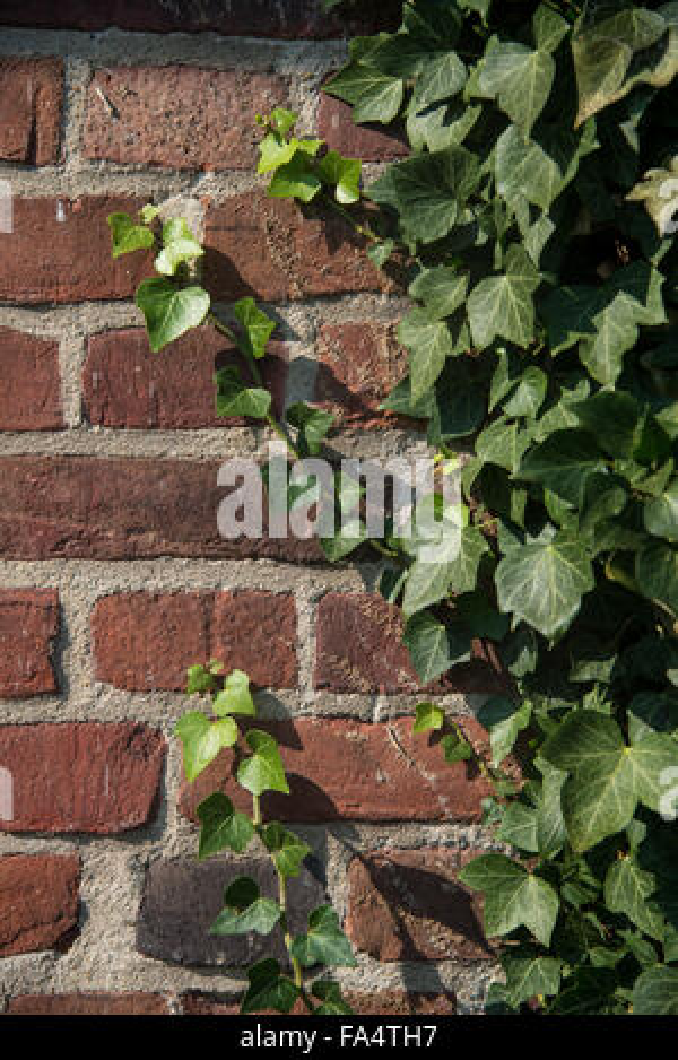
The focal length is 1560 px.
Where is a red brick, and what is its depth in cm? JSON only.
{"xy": [355, 774], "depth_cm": 112.4}
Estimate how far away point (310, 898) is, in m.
1.128
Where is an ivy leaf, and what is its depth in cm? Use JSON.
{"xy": [505, 301], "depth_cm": 104.7}
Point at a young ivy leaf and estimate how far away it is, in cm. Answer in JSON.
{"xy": [170, 310], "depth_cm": 109.1}
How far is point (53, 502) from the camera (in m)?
1.121
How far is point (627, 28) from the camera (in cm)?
97.4
